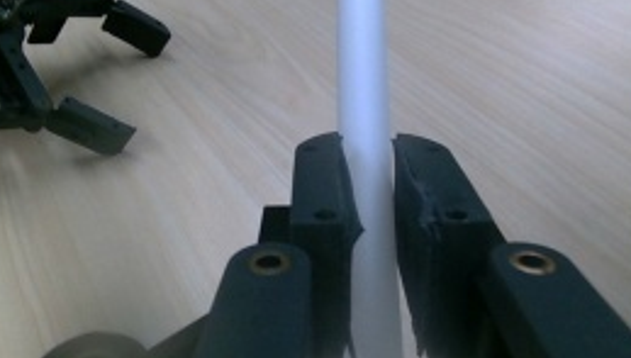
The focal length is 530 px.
Is point column 135, row 329 set back farther from the camera than the white stick near column 361, row 86? Reply YES or NO. -> YES.
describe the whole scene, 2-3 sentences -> Two black gripper fingers come in from the bottom of the frame, with a smooth white rod running between them and out of the top. The background is a pale wood-grain surface. Part of another black mechanical device with finger-like pieces shows at the upper left.
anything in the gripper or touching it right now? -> a white rod between the fingers
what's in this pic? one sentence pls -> A black gripper's two fingers sit on either side of a long white rod, above a light wood-grain surface.
